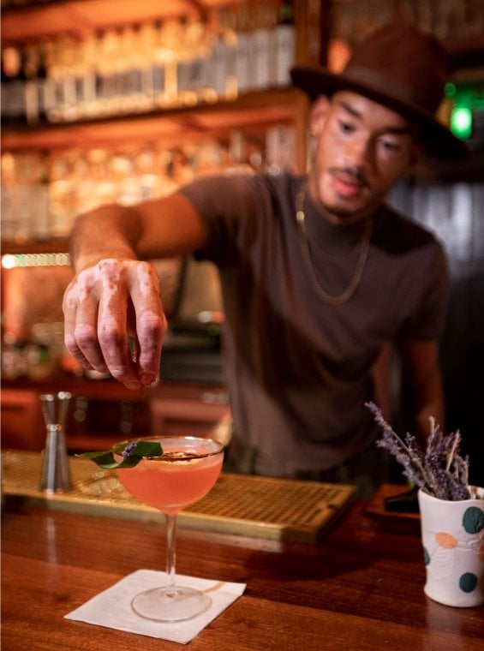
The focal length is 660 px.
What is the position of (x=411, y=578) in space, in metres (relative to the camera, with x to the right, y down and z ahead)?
(0.24, 0.36, 0.93)

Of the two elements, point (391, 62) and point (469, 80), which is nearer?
point (391, 62)

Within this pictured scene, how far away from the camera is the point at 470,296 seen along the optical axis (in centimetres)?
296

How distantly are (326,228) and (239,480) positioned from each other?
0.75 m

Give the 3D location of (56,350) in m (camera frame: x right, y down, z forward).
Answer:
(-1.01, 0.14, 3.59)

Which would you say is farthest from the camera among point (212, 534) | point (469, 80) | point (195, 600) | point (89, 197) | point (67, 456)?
point (89, 197)

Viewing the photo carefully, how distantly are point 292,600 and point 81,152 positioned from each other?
322 cm

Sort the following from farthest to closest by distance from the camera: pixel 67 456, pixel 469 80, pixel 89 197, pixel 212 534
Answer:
1. pixel 89 197
2. pixel 469 80
3. pixel 67 456
4. pixel 212 534

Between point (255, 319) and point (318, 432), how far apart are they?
336 mm

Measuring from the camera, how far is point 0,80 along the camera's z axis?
3629mm

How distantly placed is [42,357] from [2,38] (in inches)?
71.9

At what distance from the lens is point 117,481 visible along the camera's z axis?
1.28 metres

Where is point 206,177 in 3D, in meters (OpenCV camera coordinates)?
(-0.09, -0.37, 1.64)

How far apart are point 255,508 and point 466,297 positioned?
2108 mm

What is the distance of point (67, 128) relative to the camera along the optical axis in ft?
10.9

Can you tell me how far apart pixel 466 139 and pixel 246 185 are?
1636 millimetres

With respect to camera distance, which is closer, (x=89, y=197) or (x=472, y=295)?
(x=472, y=295)

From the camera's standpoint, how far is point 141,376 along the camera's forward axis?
83 centimetres

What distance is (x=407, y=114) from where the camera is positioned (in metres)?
1.58

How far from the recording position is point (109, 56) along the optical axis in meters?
3.49

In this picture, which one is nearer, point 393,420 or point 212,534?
point 212,534

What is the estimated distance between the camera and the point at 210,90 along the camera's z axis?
10.2 feet

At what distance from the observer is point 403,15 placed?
9.46 feet
